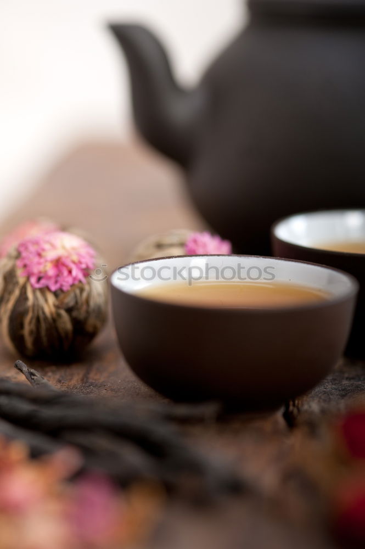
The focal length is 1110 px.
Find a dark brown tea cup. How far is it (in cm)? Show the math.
Pixel: (231, 335)
Endpoints: (116, 328), (347, 335)
Apparent size = sqrt((347 - 116)^2 + (335 - 328)^2) = 231 px
Physical size: about 6.4 cm
Distance from the camera = focal length * physical size / apparent size = 1110 * 6.4 / 231 = 30.8 cm
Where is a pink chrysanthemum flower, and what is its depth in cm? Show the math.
Pixel: (55, 260)
Endpoints: (17, 259), (94, 261)
Apparent size = sqrt((94 - 17)^2 + (261 - 259)^2) = 77 px
Physical size: about 2.6 cm
Distance from the camera = focal length * physical size / apparent size = 1110 * 2.6 / 77 = 37.5 cm
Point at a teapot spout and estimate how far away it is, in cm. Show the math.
Pixel: (158, 94)
Endpoints: (129, 25), (188, 162)
Apparent size = sqrt((188 - 129)^2 + (162 - 25)^2) = 149 px
Physical size: about 6.4 cm
Distance from the camera = focal length * physical size / apparent size = 1110 * 6.4 / 149 = 47.7 cm
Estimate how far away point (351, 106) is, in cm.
43.6
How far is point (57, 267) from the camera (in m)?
0.370
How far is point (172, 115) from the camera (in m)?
0.471
